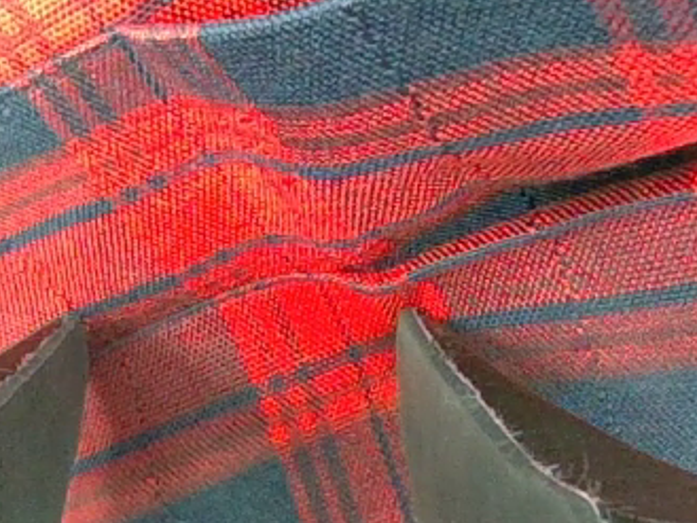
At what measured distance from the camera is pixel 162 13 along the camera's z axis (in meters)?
0.11

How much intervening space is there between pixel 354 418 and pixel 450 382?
0.108ft

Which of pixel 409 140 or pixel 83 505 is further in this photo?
pixel 83 505

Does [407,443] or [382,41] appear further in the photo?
[407,443]

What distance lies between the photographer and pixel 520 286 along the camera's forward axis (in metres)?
0.12

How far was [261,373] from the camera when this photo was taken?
0.14 meters

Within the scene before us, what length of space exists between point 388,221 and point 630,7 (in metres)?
0.04

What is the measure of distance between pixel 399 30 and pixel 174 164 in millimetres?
41

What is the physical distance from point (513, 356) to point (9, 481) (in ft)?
0.24

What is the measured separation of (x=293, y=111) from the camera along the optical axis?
0.363ft

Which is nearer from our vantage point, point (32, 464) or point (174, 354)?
point (32, 464)

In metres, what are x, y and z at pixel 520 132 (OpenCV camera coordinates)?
(0.022, -0.017, 0.110)

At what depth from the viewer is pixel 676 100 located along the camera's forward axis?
0.10 meters

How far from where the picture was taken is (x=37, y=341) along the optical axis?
0.12 meters

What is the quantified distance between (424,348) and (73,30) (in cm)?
6.8

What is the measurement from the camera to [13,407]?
10.4 centimetres

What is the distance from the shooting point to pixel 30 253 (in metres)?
0.13

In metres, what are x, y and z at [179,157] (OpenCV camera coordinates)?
(-0.025, -0.015, 0.123)

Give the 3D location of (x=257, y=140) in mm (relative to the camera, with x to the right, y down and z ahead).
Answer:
(-13, -17, 117)

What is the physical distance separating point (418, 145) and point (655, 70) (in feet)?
0.10

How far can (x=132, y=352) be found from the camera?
0.458 ft
